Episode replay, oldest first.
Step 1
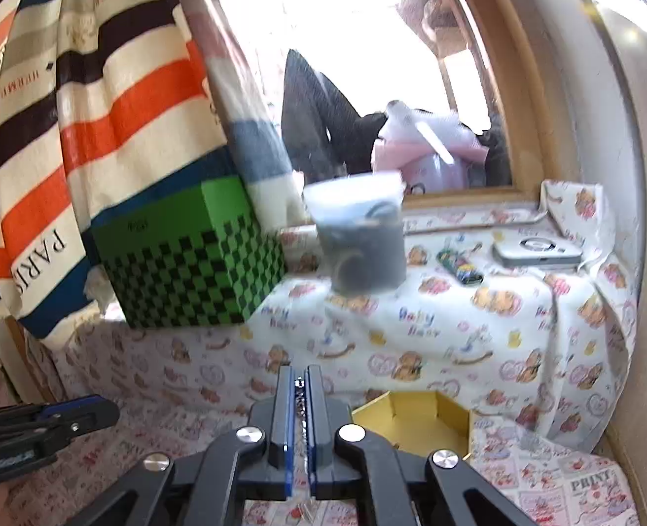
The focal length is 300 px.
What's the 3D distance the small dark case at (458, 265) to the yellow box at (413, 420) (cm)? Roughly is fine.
17 centimeters

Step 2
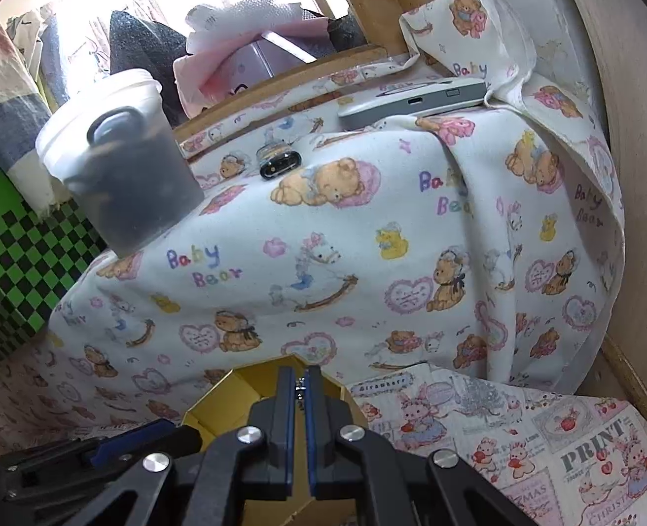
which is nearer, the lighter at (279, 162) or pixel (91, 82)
the lighter at (279, 162)

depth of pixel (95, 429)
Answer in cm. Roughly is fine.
23 centimeters

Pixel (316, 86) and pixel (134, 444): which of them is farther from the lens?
pixel (316, 86)

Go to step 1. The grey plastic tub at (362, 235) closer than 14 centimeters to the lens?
no

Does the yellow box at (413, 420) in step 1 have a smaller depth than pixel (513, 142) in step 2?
no

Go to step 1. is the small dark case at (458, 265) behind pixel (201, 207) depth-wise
yes

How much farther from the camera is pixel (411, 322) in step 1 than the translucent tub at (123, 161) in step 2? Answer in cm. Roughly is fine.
11 centimeters

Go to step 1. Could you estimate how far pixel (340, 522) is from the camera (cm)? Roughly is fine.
18 centimeters

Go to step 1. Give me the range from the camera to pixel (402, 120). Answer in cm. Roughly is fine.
40 centimeters

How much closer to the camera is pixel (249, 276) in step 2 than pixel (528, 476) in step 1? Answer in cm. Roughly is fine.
3 centimeters

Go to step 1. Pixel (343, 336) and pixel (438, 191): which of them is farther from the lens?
pixel (438, 191)

